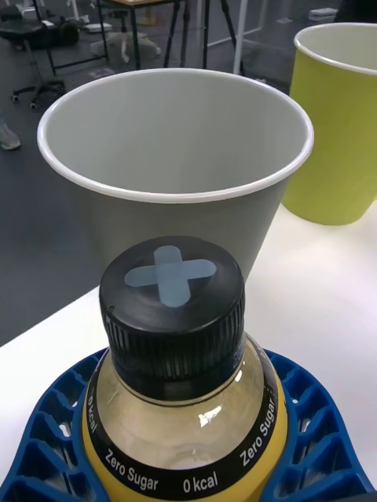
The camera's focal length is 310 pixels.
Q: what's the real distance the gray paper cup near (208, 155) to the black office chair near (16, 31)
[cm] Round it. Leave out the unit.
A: 268
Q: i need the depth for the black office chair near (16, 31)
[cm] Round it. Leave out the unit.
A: 221
